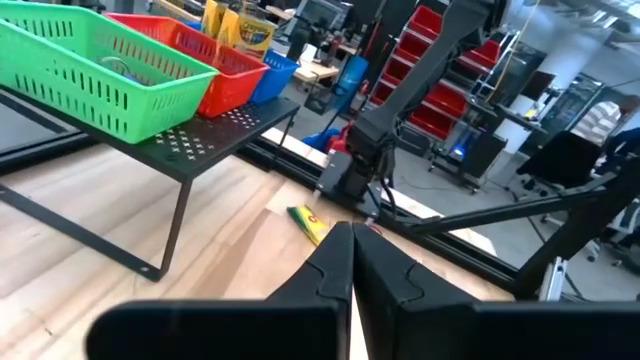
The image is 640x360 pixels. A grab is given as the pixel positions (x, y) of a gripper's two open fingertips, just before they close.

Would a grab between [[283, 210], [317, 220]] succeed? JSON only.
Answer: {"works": false, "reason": "slips"}

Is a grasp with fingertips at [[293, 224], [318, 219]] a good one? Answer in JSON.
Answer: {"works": true}

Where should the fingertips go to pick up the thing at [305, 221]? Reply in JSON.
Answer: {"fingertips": [[297, 235], [327, 224]]}

